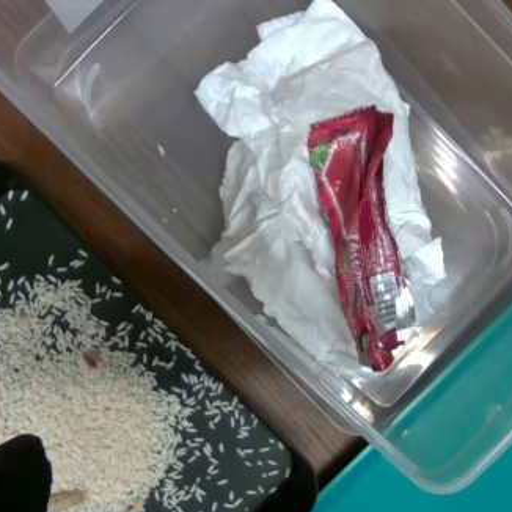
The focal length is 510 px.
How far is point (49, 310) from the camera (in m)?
0.307
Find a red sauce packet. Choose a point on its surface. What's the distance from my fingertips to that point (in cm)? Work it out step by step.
Where the fingertips would meet: at (291, 465), depth ≈ 9.5 cm
Red sauce packet: at (347, 140), depth ≈ 27.3 cm
Forward = object depth - fingertip depth = 27.3 - 9.5 = 17.8 cm
Right of the fingertips ≈ 2.9 cm
Down from the fingertips ≈ -11.1 cm
Straight-line distance = √(forward² + right² + down²) = √(17.8² + 2.9² + (-11.1)²) = 21.2 cm
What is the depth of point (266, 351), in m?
0.320
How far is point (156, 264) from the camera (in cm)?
31.7
